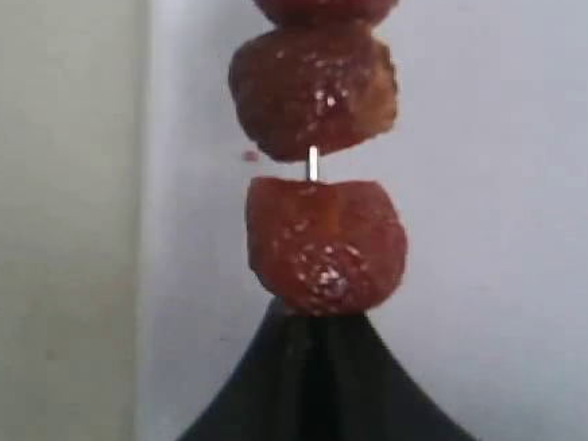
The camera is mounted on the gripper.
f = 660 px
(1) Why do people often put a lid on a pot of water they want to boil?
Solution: A lid traps heat, so the water boils sooner.
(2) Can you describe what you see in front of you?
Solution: Glossy chunks of food are threaded on a thin skewer over a pale surface, with a dark, blurry shape at the bottom of the view.
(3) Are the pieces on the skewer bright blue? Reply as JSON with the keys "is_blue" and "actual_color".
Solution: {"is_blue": false, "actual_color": "red"}
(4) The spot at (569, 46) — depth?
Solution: 124 mm.
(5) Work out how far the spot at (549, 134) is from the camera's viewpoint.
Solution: 128 mm.
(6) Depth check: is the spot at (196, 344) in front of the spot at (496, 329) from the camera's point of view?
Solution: No.
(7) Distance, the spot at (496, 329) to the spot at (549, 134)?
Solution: 41 mm.
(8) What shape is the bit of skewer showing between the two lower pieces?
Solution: Thin and straight
